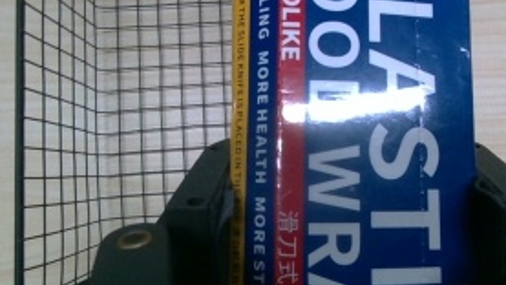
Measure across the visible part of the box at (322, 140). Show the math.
Real span ~ 5.1 cm
Edges: (232, 140), (474, 140)
Apparent span = 474 - 232 = 242 px
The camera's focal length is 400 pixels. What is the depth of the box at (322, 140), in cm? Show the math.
Distance = focal length * real span / apparent span = 400 * 5.1 / 242 = 8.4 cm
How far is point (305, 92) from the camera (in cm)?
8.1
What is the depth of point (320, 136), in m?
0.08
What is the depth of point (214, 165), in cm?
8.6
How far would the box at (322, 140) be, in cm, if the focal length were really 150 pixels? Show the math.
Distance = focal length * real span / apparent span = 150 * 5.1 / 242 = 3.2 cm
